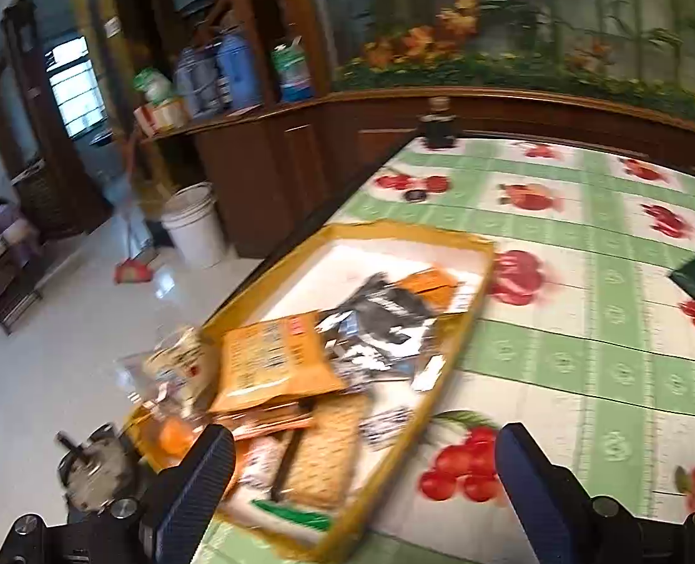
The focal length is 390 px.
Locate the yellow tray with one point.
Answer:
(470,288)

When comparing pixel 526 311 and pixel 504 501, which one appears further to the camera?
pixel 526 311

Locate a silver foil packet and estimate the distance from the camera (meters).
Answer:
[383, 325], 0.263 meters

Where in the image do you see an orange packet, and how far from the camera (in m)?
(271, 357), 0.239 m

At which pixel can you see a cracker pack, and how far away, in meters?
(330, 457), 0.212 meters

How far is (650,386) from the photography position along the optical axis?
0.713 ft

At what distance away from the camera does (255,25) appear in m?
1.29

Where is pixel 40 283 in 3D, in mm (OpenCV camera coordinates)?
(-2610, -74, 2504)

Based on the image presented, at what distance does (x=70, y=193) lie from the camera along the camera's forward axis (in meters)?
2.85

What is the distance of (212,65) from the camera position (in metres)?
1.43

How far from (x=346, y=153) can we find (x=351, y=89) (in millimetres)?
273

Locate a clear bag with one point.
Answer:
[176,357]

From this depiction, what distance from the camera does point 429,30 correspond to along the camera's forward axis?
1.12m

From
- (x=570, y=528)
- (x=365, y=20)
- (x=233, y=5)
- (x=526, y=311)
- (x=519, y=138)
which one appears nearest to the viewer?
(x=570, y=528)

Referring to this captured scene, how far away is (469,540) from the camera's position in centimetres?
17.2

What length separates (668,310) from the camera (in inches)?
10.54

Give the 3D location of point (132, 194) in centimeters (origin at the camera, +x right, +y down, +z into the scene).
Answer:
(-139.4, -59.8, 219.1)

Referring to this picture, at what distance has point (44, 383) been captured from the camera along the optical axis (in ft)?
4.88

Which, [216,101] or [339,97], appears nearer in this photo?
[339,97]

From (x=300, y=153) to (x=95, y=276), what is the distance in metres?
1.78

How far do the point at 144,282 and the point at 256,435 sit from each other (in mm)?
2111

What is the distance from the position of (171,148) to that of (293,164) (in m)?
0.84
